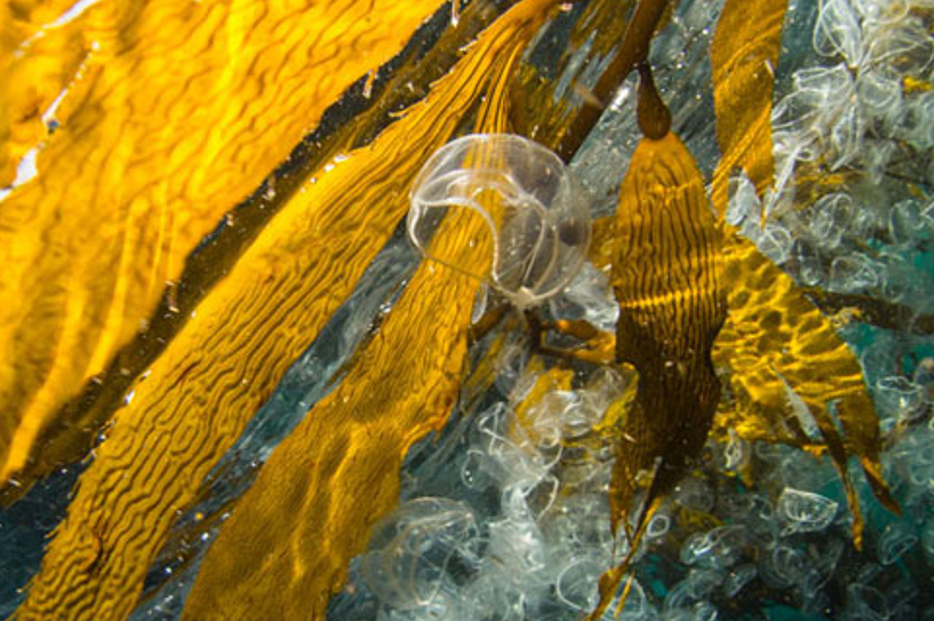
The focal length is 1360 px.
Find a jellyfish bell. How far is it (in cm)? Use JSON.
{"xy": [509, 212], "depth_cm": 34.3}
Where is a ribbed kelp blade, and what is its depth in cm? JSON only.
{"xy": [187, 8], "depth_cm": 28.5}
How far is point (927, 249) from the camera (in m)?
0.37
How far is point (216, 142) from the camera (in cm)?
30.1
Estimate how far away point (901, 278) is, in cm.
37.1
